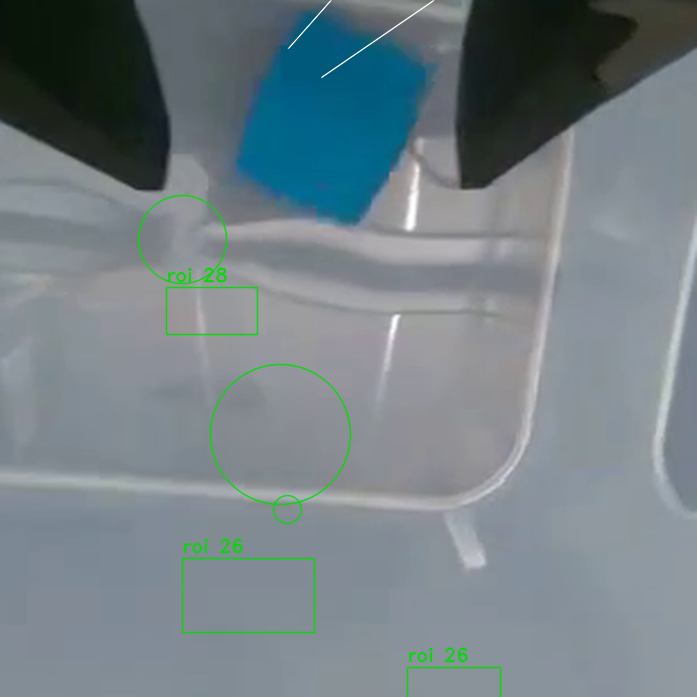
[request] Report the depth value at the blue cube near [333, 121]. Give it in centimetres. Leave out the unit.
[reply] 15.4
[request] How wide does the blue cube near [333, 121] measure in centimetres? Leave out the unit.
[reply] 3.4
